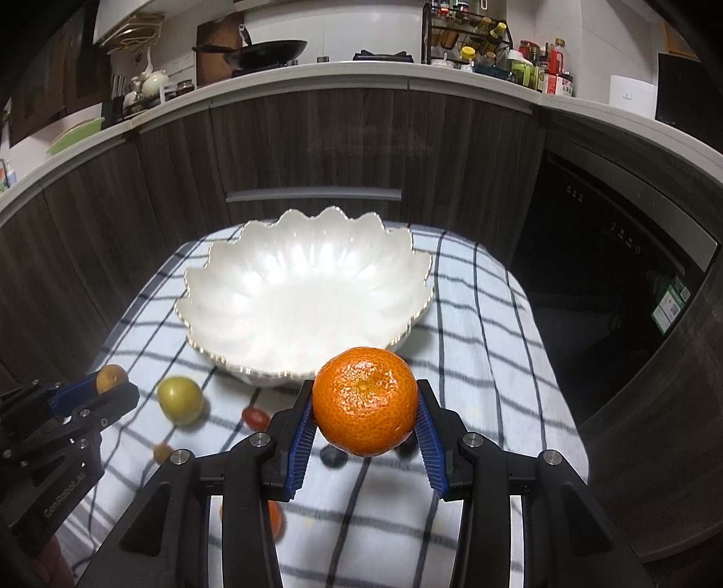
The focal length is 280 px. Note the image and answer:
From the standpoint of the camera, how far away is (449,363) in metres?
0.272

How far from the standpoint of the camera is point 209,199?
2.638 feet

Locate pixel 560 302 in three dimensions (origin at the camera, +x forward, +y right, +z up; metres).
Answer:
(0.568, 0.485, 0.025)

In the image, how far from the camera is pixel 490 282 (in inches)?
14.31

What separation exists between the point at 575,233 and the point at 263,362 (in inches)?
26.23

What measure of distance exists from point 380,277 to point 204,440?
0.895 feet

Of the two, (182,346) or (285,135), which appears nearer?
(182,346)

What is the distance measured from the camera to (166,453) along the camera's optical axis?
174 mm

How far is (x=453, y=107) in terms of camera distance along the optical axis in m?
0.565

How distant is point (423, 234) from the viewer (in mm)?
458

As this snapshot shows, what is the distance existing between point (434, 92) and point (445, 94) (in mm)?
29

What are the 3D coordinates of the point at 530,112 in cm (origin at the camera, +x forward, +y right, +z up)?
(52.3, 46.2, 55.8)

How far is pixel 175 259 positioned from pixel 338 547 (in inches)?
19.31

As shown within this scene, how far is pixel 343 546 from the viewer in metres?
0.150

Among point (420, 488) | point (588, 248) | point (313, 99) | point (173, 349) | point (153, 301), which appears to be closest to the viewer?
point (420, 488)

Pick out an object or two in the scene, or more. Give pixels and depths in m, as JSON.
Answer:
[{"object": "orange mandarin", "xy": [365, 400], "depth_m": 0.092}, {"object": "yellow-green fruit", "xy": [180, 399], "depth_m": 0.196}]

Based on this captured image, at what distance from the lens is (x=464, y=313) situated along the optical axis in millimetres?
322

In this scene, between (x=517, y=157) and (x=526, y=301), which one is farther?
(x=517, y=157)
